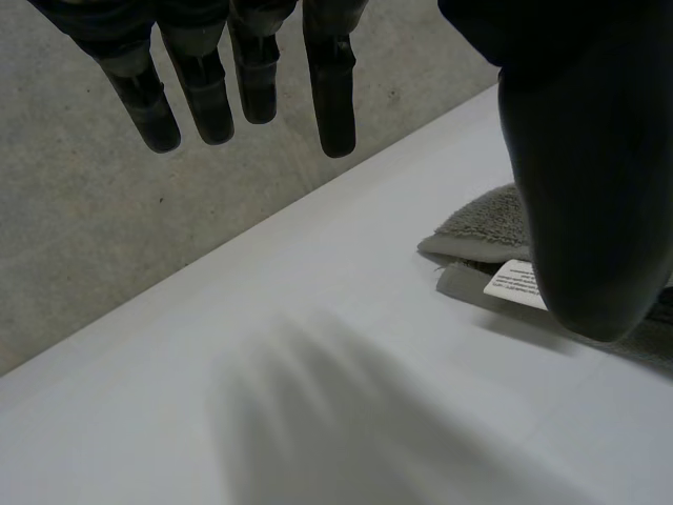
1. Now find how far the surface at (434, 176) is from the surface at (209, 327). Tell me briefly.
~31.5 cm
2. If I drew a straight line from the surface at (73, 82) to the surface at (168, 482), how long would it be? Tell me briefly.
About 49.4 cm, straight-line.
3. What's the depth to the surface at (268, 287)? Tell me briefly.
43.3 cm.
